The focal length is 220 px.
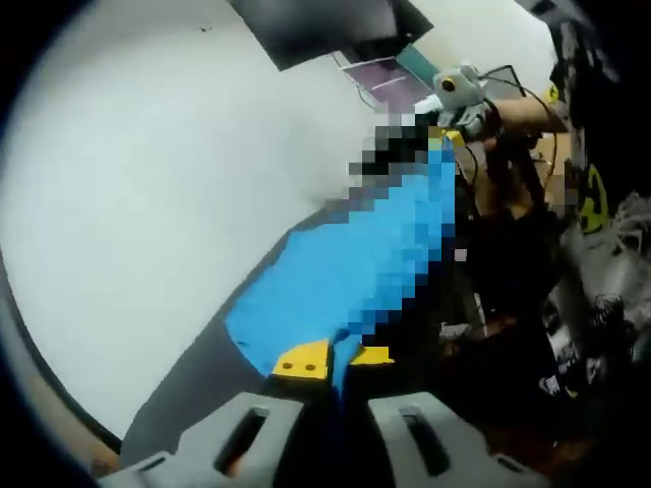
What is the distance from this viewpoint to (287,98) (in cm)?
111.0

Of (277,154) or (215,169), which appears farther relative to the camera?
(277,154)

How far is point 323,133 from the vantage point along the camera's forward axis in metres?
1.252

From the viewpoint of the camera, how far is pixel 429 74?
0.606 m

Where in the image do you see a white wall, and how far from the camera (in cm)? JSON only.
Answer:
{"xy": [153, 183], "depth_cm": 56.1}

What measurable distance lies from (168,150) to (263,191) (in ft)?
1.533

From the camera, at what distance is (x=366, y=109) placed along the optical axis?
5.872 ft

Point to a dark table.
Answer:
[193,376]

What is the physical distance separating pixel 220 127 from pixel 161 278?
690 millimetres

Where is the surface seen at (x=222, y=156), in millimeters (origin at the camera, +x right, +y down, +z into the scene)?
(-456, -373, 777)

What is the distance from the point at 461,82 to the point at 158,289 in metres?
0.912

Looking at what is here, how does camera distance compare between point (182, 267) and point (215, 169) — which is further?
point (215, 169)

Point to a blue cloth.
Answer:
(346, 275)

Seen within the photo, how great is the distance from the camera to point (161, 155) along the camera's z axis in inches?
23.20

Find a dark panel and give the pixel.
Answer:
[315, 25]

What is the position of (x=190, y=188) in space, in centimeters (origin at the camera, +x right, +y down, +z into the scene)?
(-52.1, -20.8, 66.7)

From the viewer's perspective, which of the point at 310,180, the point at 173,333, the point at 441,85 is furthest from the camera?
the point at 310,180

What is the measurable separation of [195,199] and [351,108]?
1517mm

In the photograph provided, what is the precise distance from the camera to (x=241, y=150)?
84.6 cm

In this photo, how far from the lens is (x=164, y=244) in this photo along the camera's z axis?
0.568 metres

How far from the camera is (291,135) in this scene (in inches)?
41.90
